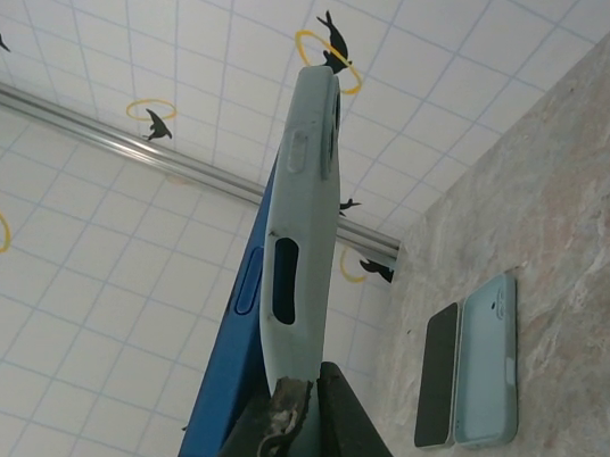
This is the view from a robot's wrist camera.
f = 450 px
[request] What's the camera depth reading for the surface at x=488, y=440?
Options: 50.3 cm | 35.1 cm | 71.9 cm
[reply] 35.1 cm
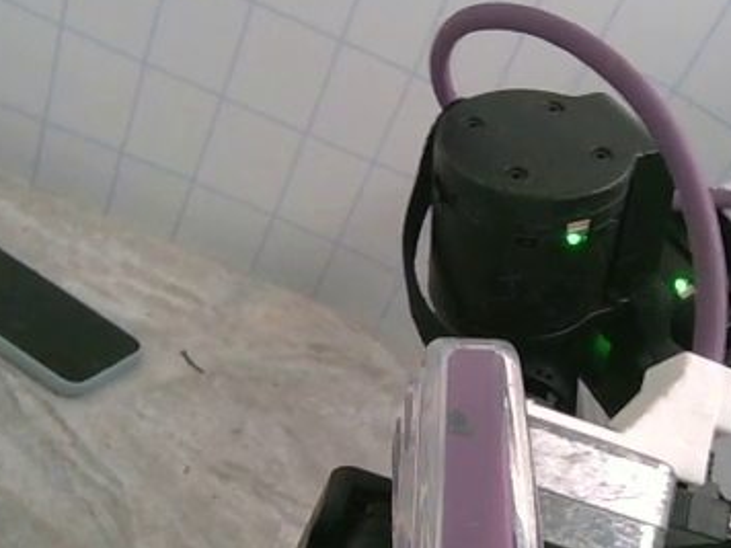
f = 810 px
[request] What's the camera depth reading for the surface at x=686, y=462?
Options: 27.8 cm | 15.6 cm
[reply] 15.6 cm
